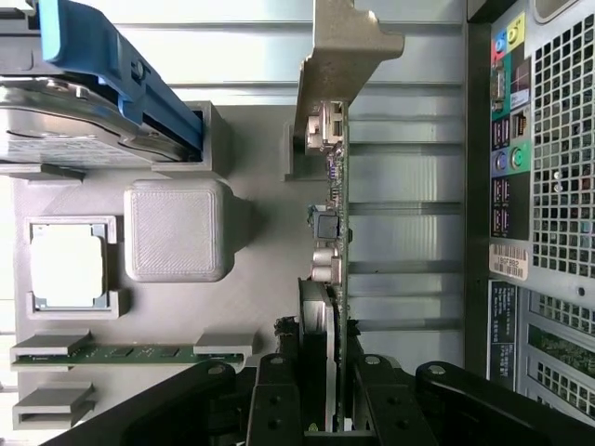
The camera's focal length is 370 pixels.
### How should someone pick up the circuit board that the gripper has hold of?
By its edges, without touching components

### Does the gpu @ (335, 233) or the point at (48, 257) sit farther from the camera? Return JSON.
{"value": "point at (48, 257)"}

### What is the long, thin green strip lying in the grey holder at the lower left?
A computer memory stick

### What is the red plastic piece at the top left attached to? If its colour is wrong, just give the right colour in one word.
Blue

### Which one is farther, camera-wise: the green memory stick @ (131, 353) or the bent silver plate @ (349, 47)? Return JSON.
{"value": "green memory stick"}

### Could you work out the distance between the green memory stick @ (131, 353) and the bent silver plate @ (349, 47)? Give it in centimeters. Return JSON.
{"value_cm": 21.7}

### What distance separates the point at (113, 337) from the camera? Give it in centimeters. Return JSON.
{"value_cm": 24.1}

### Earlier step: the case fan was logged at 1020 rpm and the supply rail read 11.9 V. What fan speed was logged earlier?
1020 rpm

